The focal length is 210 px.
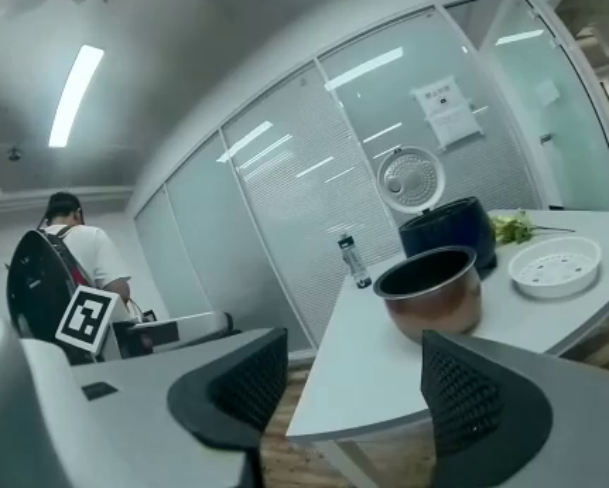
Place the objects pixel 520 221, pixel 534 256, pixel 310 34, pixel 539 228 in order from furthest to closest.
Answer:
pixel 310 34 → pixel 520 221 → pixel 539 228 → pixel 534 256

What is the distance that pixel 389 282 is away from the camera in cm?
50.3

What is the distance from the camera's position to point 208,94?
191.7 centimetres

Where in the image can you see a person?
[98, 255]

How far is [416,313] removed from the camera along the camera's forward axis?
1.140ft

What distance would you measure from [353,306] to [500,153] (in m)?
1.45

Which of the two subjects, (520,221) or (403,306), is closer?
(403,306)

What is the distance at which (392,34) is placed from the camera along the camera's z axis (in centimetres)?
110.9

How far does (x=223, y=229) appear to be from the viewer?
6.997ft

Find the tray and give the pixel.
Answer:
[560,266]

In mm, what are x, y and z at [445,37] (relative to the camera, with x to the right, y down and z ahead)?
(972, -1542, 937)

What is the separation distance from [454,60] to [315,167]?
1.35 metres

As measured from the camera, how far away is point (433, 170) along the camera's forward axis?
2.268 ft

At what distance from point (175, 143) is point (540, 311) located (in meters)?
3.08

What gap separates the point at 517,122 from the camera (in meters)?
0.88

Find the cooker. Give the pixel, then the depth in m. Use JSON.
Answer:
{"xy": [447, 231], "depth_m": 0.475}

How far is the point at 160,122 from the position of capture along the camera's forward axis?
7.486ft

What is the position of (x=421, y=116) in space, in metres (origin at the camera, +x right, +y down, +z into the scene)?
(0.792, -0.894, 1.187)

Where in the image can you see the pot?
[433,287]

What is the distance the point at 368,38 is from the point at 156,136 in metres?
2.67

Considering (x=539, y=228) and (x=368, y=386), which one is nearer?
(x=368, y=386)
